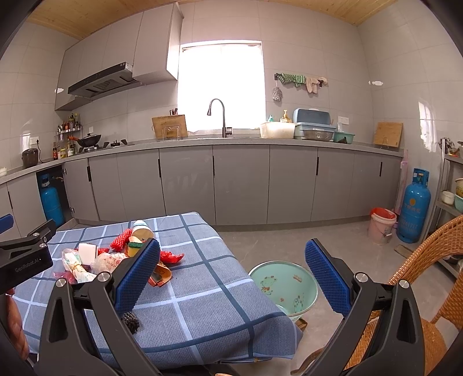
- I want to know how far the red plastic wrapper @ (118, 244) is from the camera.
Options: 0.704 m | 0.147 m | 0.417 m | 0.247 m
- 0.417 m
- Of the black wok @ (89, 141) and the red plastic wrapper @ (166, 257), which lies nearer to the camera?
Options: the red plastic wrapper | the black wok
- the red plastic wrapper
